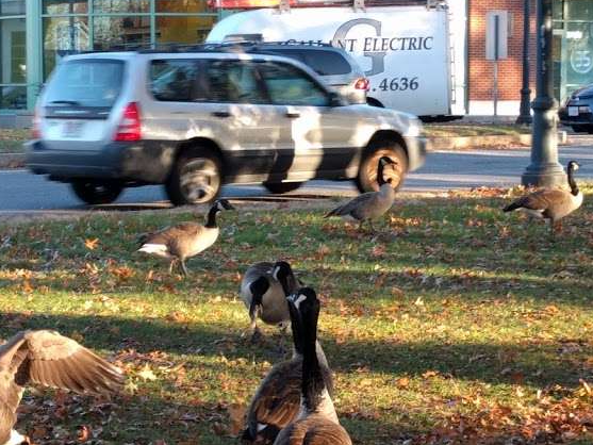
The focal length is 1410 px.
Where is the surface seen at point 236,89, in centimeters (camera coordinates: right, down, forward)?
(-71, -157, 1688)

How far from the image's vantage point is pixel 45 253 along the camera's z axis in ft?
41.5

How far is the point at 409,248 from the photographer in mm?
12747

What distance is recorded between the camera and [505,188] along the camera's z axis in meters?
16.9

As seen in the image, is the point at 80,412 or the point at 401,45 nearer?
the point at 80,412

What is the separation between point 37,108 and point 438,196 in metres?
4.90

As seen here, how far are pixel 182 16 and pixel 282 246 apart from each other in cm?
2989

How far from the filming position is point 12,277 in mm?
11633

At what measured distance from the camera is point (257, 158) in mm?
16710

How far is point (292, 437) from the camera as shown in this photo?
225 inches

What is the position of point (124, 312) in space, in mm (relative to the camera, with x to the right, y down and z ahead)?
(-1252, 654, 10286)

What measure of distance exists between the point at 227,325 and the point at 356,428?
2582mm

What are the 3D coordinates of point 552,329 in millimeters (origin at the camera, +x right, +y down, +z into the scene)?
(1743, 730, 9609)

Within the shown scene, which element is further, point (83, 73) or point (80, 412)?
point (83, 73)

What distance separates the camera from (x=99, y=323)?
32.5ft

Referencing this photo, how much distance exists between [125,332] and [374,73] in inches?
962

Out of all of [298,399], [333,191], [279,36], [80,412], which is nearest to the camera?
[298,399]

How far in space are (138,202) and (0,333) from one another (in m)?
7.58

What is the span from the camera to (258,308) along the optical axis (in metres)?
9.06

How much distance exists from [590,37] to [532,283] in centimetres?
3634

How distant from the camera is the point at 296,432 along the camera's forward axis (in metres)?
5.76

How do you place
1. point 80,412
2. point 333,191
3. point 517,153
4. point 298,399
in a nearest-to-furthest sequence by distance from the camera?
point 298,399 → point 80,412 → point 333,191 → point 517,153

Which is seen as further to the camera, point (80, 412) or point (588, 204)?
point (588, 204)
